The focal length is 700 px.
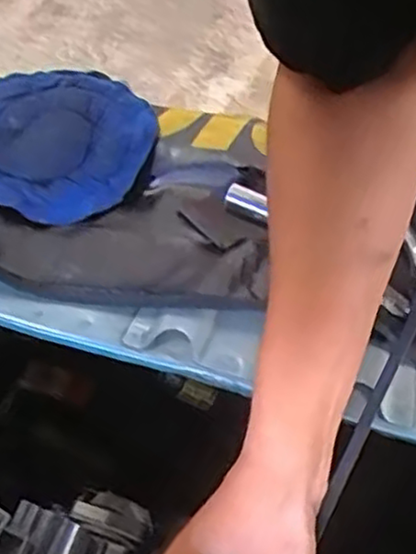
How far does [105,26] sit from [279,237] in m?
1.819

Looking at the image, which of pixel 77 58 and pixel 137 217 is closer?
pixel 137 217

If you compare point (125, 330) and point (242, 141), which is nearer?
point (125, 330)

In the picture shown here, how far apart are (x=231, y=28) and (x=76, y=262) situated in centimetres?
160.6

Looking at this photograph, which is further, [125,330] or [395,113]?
[125,330]

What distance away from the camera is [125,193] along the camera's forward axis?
0.585 meters

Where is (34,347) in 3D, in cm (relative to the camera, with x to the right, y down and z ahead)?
(-14.4, 5.8, 57.5)

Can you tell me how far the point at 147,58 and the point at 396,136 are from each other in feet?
5.475

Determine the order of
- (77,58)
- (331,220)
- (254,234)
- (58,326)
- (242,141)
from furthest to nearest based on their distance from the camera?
(77,58) → (242,141) → (254,234) → (58,326) → (331,220)

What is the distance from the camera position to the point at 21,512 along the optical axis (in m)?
0.353

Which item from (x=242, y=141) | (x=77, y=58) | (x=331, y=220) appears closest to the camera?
(x=331, y=220)

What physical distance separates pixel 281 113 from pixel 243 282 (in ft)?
0.487

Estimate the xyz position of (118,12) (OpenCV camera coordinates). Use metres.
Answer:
(-0.266, -0.780, 2.074)

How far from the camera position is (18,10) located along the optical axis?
2044 millimetres

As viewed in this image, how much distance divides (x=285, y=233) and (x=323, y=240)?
0.072 ft

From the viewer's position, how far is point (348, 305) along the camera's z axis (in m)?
0.379

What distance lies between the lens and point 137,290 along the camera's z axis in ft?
1.645

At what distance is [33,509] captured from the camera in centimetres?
35.5

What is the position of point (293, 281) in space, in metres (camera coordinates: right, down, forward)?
(0.046, 0.002, 0.382)

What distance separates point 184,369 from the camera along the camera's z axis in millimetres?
483

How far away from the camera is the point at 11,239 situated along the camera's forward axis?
527 millimetres

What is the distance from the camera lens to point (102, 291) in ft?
1.667
